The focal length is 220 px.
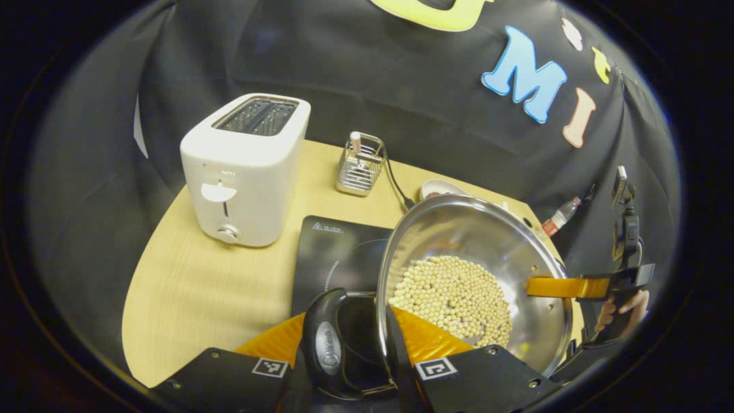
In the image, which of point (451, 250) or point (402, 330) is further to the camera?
point (451, 250)

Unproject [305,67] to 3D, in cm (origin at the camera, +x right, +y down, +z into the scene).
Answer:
(-14.3, -37.9, 41.1)

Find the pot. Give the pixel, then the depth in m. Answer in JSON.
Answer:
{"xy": [472, 274], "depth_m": 0.245}

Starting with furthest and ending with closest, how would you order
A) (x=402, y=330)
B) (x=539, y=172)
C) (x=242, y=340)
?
(x=539, y=172) → (x=242, y=340) → (x=402, y=330)

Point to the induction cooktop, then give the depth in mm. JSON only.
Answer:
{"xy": [338, 261], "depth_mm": 277}

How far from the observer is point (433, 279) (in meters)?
0.221

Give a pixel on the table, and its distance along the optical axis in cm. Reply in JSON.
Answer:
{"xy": [191, 295], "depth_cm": 19.8}

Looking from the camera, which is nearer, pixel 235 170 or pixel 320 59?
pixel 235 170

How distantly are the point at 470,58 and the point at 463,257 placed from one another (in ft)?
1.884

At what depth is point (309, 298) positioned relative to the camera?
8.88 inches

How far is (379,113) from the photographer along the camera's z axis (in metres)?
0.539

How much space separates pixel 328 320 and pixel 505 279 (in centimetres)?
26.9

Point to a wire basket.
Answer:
(361, 168)

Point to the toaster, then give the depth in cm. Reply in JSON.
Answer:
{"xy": [246, 172], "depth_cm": 19.3}

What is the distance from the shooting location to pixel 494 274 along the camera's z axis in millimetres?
257

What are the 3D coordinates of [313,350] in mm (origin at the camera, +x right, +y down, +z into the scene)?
(-24, 77, 80)

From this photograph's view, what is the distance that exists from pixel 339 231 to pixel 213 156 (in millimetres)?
205

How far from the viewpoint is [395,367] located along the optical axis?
0.073m

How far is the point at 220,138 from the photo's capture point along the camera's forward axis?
0.190 meters

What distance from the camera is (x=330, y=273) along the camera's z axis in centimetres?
25.9

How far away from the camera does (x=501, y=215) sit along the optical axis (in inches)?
9.81

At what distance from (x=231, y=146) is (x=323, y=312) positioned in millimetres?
197
